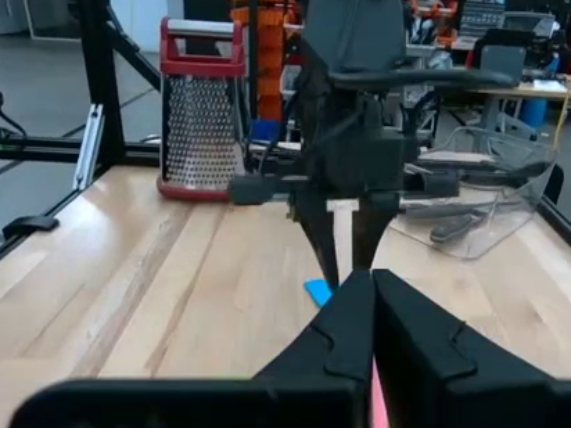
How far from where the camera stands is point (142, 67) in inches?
29.48

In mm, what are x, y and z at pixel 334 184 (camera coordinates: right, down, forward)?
(36, -21, 324)

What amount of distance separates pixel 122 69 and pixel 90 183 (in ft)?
0.649

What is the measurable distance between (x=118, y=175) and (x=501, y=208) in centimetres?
63.6

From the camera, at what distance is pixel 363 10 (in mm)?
268

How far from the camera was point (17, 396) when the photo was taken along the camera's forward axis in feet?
1.220

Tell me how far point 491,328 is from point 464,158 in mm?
534

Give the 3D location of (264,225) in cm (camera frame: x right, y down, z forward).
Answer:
(-2.8, 1.6, 64.0)

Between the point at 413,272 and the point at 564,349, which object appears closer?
the point at 564,349

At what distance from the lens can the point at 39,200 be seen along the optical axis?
265.9cm

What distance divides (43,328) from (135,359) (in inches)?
4.10

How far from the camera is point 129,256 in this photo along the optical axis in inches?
22.07

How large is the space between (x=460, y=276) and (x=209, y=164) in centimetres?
39.0

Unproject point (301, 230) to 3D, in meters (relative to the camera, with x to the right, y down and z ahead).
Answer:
(0.024, 0.023, 0.624)

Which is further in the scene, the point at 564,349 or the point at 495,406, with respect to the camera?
the point at 564,349

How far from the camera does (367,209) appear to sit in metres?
0.343

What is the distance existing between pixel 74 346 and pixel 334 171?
0.292 m

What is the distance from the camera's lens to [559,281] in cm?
51.5

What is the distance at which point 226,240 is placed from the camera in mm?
598

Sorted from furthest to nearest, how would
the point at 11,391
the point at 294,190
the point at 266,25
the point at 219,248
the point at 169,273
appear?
1. the point at 266,25
2. the point at 219,248
3. the point at 169,273
4. the point at 11,391
5. the point at 294,190

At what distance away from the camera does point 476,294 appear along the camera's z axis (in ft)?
1.616

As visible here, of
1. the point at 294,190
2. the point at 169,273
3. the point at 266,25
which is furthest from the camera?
the point at 266,25

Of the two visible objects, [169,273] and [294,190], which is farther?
[169,273]
